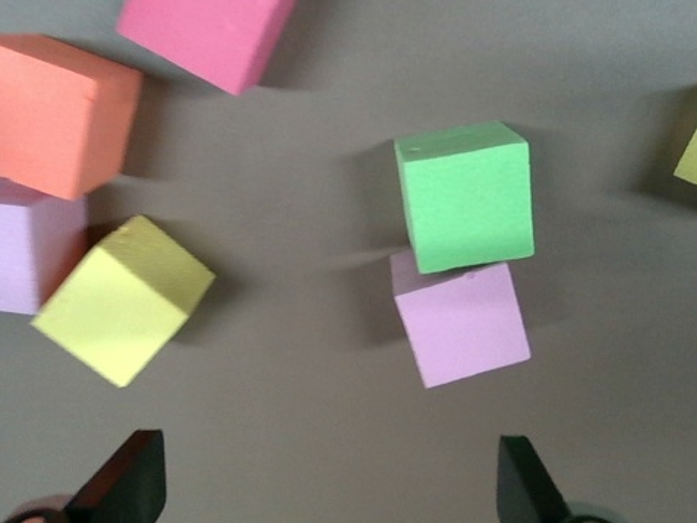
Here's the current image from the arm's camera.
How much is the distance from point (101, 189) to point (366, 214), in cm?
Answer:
~15.9 cm
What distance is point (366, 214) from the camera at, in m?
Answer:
Maybe 0.344 m.
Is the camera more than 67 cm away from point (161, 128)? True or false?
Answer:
false
